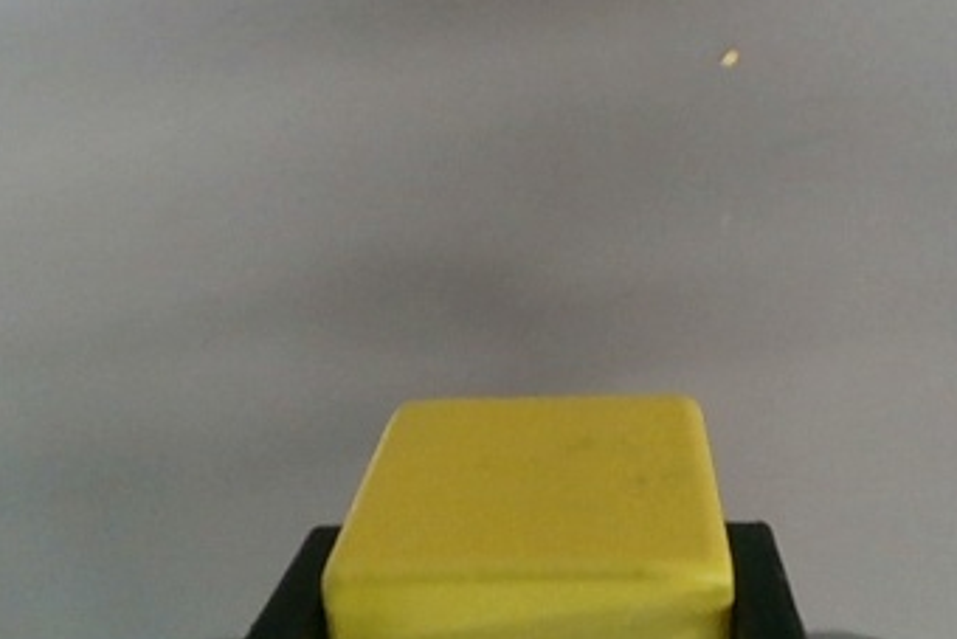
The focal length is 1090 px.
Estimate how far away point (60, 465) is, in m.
0.340
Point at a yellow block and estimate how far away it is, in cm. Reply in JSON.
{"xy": [527, 581], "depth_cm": 12.3}
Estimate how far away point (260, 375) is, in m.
0.325
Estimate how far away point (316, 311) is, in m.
0.317
